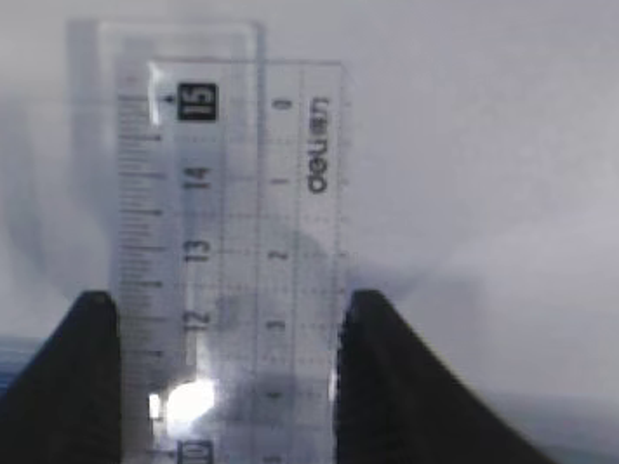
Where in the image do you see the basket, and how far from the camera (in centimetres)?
I can't see the basket here.

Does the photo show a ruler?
yes

